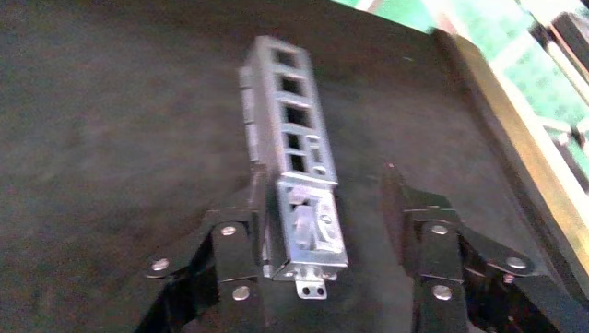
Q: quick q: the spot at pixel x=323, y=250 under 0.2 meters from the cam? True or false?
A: True
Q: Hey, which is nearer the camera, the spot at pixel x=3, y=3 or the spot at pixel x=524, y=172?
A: spot at pixel x=3, y=3
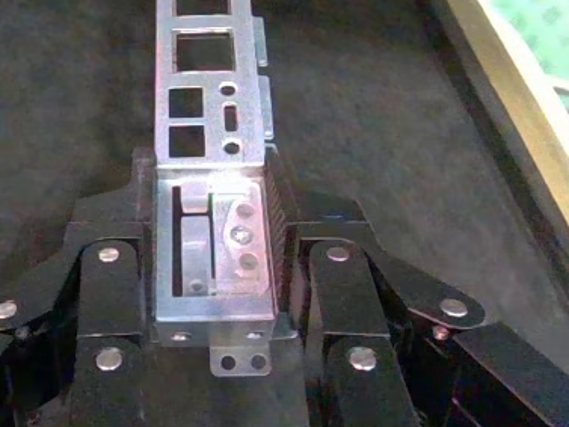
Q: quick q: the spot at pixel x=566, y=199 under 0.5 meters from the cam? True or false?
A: True
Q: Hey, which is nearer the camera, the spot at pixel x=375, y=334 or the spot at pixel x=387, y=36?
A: spot at pixel x=375, y=334
